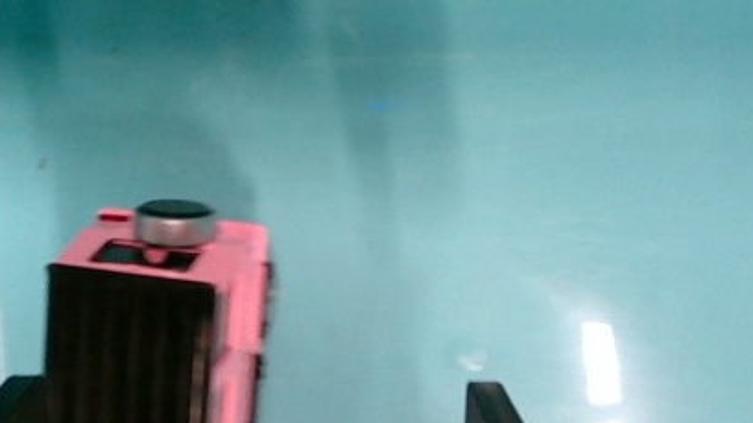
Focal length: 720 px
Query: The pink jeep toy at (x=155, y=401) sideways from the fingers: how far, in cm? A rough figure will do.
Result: About 2 cm to the left, I think.
